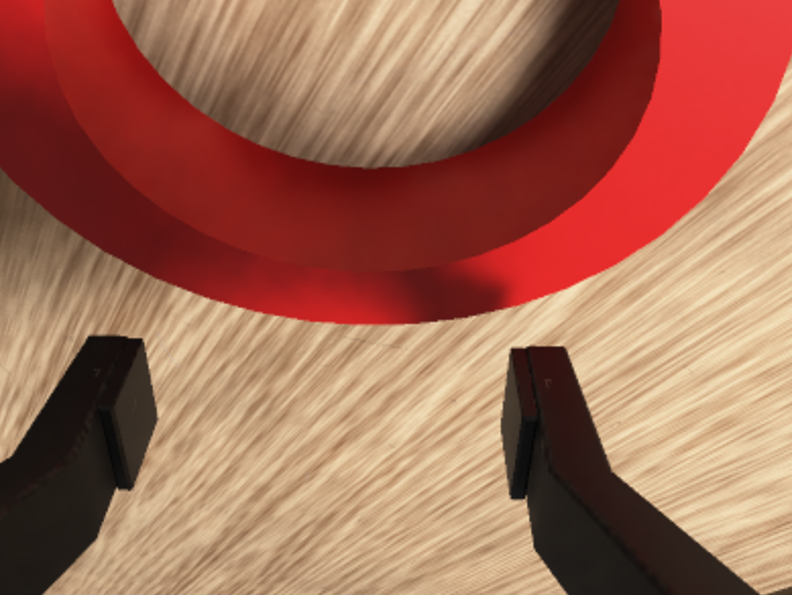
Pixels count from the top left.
> lateral delta fingertips to the surface at (x=736, y=557)
Maybe 0.138 meters to the right.
> How much more must the gripper move forward for its fingers to be level with the roll of tape at (x=326, y=225)?
0.021 meters ahead.
> How far forward is the surface at (x=736, y=557), measured from the fingertips along where the gripper points?
0.100 meters along the approach axis.
